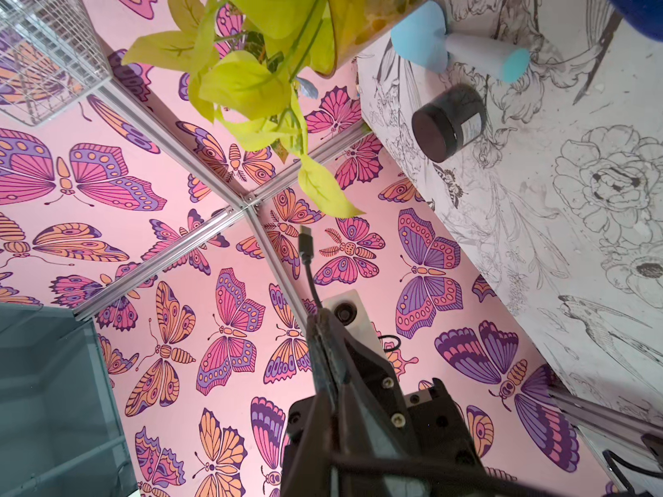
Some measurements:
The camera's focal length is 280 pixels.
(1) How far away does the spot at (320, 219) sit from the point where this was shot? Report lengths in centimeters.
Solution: Its depth is about 77.6 centimeters.
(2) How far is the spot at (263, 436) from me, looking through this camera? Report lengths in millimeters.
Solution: Close to 679 millimeters.
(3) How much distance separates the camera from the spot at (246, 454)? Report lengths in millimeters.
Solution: About 677 millimeters.
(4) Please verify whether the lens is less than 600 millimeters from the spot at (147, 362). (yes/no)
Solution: No
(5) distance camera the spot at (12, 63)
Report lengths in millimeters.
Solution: 349 millimeters, roughly.
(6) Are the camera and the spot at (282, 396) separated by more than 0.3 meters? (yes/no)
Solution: Yes
